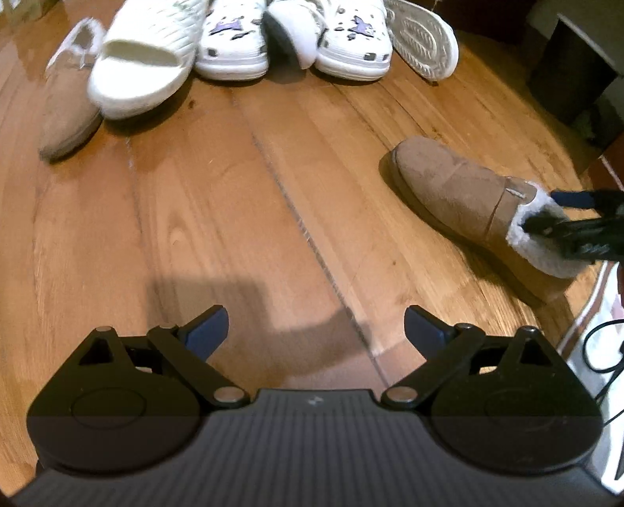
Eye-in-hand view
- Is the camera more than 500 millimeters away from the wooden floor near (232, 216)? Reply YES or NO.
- NO
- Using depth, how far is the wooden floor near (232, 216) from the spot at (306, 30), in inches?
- about 9.0 inches
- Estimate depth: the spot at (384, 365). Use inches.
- about 8.8 inches
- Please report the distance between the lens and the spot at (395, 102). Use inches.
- about 14.0 inches
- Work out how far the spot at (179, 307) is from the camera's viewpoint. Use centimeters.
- about 21.5 centimeters
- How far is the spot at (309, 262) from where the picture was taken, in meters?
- about 0.247 meters
